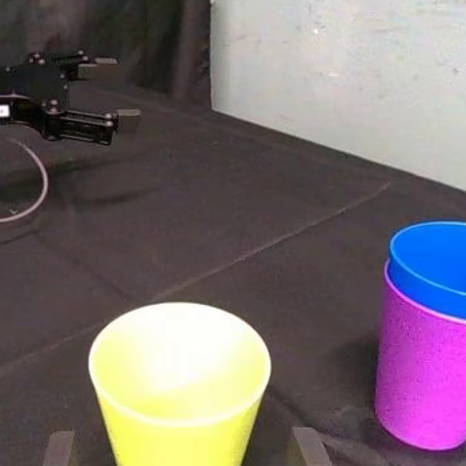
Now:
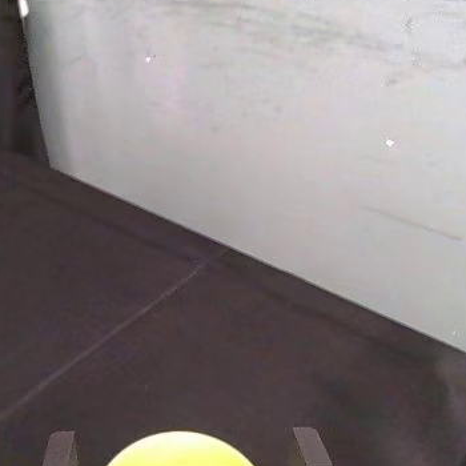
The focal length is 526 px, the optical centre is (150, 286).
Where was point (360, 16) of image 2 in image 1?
out of view
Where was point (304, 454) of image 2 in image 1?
on the gripper
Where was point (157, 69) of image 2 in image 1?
[325, 40]
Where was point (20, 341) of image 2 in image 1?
[226, 223]
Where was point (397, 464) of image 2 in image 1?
out of view
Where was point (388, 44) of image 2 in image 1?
out of view
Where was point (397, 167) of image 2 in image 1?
out of view
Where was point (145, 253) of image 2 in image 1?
[331, 174]
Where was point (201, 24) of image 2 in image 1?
out of view
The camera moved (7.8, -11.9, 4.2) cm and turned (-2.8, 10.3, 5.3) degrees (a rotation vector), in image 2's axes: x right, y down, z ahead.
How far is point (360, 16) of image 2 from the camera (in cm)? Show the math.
Match in image 1: out of view, so can't triangulate
Depth ≈ 57.6 cm
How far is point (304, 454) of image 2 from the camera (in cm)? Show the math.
Match in image 1: it moves with the camera, so can't triangulate
Depth ≈ 16.5 cm
